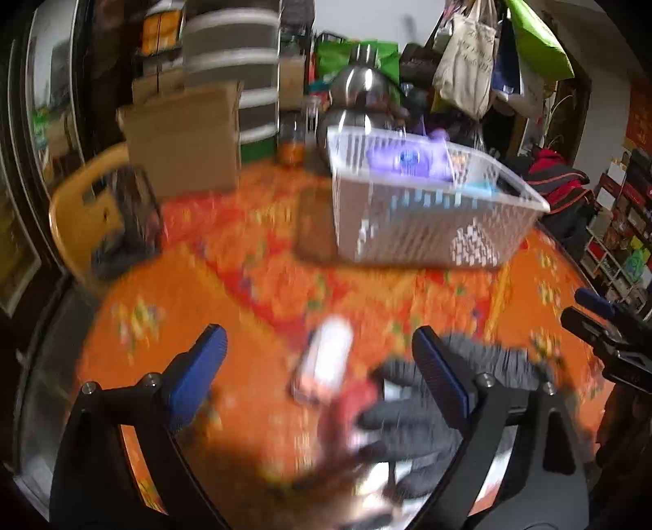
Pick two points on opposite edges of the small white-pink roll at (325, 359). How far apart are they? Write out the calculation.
Actual size: about 3.7 cm
Edge pixels: (302, 353), (347, 366)
Apparent size = sqrt((347 - 302)^2 + (366 - 353)^2) = 47 px
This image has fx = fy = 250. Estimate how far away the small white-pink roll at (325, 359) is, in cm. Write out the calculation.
Distance from the camera = focal length * actual size / apparent size = 250 * 3.7 / 47 = 19.7 cm
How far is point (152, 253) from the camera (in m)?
0.29
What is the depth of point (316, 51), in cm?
86.8
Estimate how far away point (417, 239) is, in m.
0.27
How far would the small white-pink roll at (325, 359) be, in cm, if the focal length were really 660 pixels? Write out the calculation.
Distance from the camera = focal length * actual size / apparent size = 660 * 3.7 / 47 = 52.0 cm
